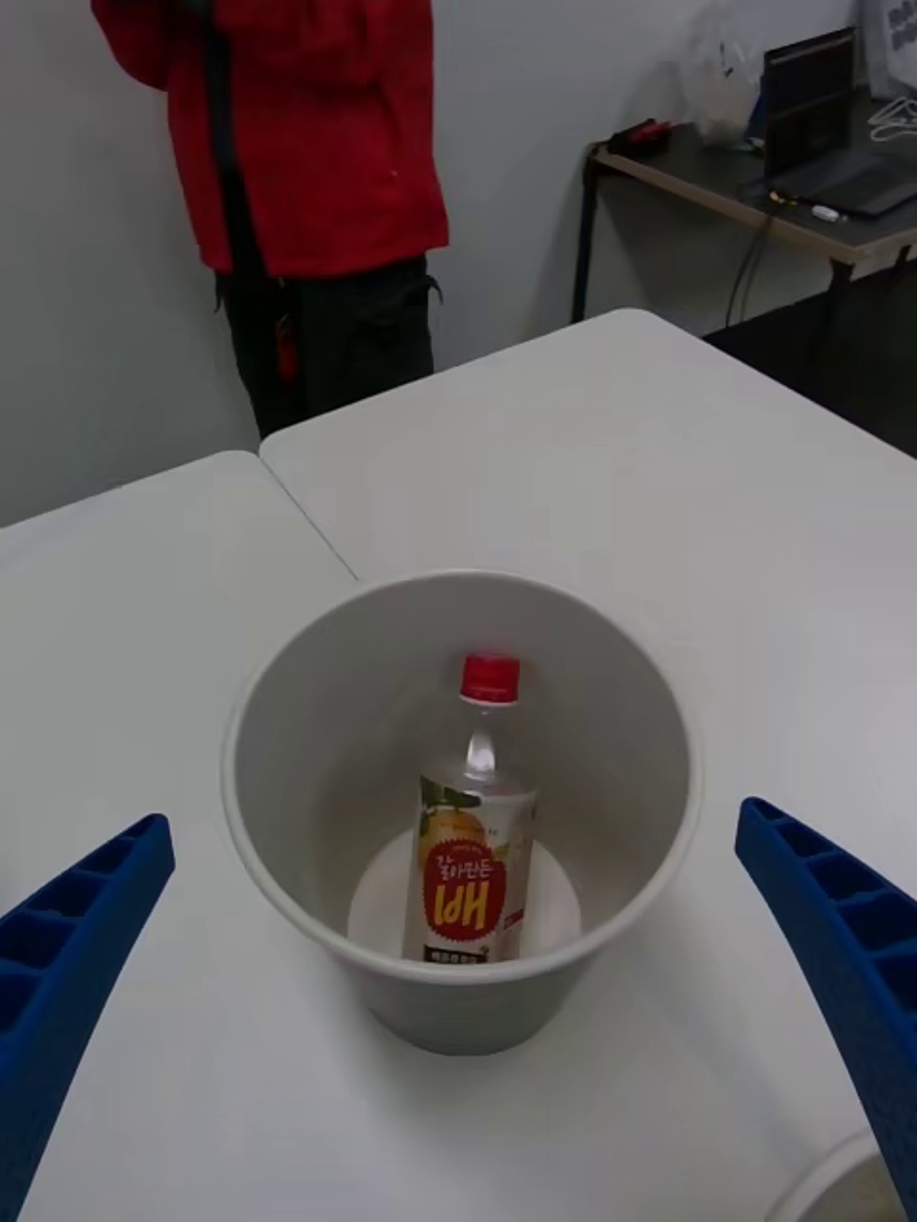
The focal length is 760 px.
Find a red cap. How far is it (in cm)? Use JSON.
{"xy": [482, 676], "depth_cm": 41.0}
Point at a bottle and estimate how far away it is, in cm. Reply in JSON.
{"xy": [476, 825], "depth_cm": 37.2}
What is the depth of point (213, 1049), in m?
0.45
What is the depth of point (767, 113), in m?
1.53
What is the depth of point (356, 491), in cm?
80.1
